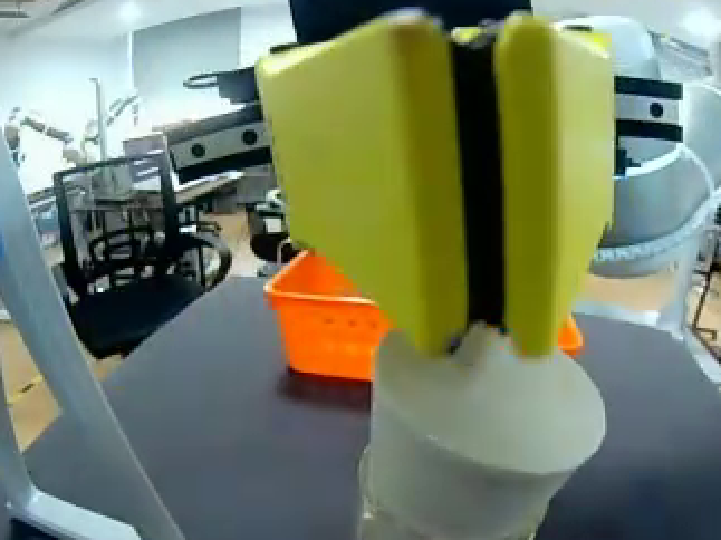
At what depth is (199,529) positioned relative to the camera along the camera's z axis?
0.869 ft

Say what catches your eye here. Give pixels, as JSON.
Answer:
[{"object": "pale stopper", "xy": [485, 420]}]

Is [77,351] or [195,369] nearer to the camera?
[77,351]

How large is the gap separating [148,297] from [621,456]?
147.1 centimetres

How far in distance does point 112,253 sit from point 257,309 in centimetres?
123.3

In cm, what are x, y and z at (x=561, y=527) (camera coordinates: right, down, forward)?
(14.1, 17.0, 26.8)

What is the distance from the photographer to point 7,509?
0.255 meters

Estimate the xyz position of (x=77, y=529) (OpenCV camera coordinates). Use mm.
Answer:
(-191, 158, 236)

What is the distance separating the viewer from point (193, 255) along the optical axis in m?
1.776

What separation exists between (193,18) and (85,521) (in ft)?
20.371

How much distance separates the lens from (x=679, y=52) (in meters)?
1.816

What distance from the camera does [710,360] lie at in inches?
75.64

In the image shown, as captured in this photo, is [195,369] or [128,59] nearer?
[195,369]

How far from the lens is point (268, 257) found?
1812mm

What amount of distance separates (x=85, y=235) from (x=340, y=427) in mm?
1470

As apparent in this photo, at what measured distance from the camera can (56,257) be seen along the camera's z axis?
12.194 feet

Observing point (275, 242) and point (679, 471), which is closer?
point (679, 471)

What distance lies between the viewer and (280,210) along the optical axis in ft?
8.384
